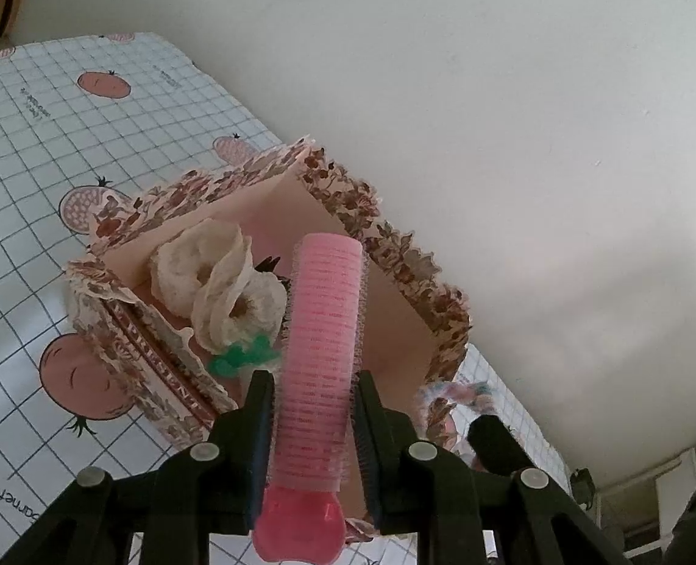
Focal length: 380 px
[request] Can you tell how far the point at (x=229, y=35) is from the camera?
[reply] 20.2 inches or so.
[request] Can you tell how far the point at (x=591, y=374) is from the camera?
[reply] 22.6 inches or so.
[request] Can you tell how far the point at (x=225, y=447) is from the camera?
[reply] 3.0 inches or so.
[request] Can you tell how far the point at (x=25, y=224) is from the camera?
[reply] 8.2 inches or so.
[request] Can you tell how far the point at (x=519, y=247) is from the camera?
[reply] 20.9 inches or so.
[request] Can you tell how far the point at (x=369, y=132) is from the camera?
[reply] 20.8 inches or so.
